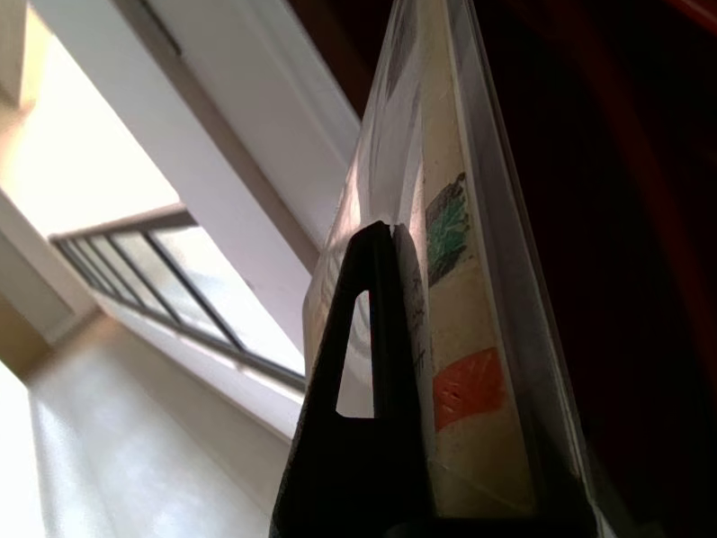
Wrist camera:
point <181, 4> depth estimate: 81 centimeters
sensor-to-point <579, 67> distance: 29 centimeters
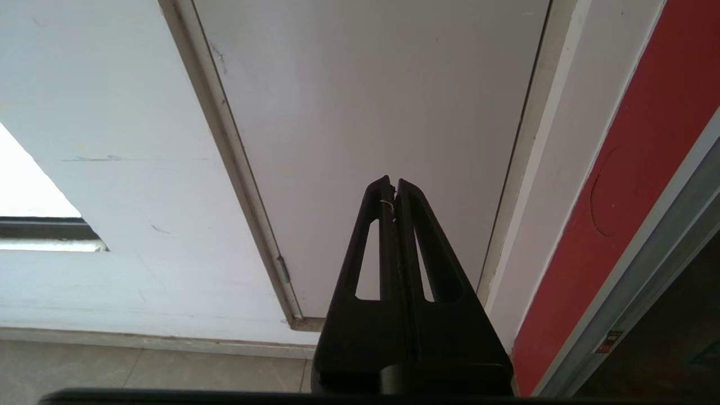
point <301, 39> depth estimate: 56 centimeters
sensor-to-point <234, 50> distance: 58 centimeters
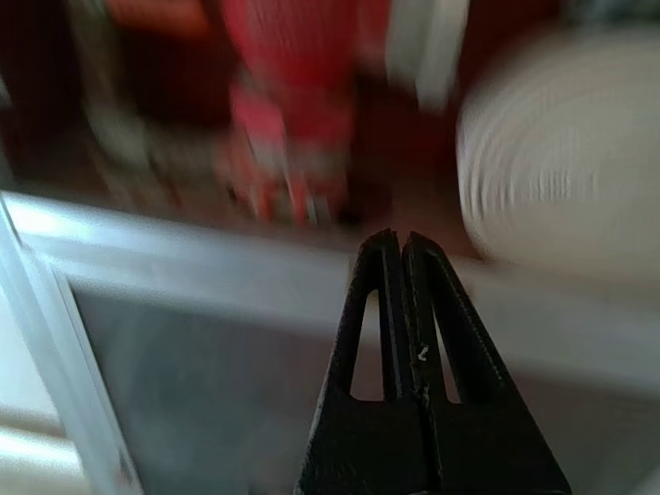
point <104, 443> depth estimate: 62 centimeters
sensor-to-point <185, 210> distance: 41 centimeters
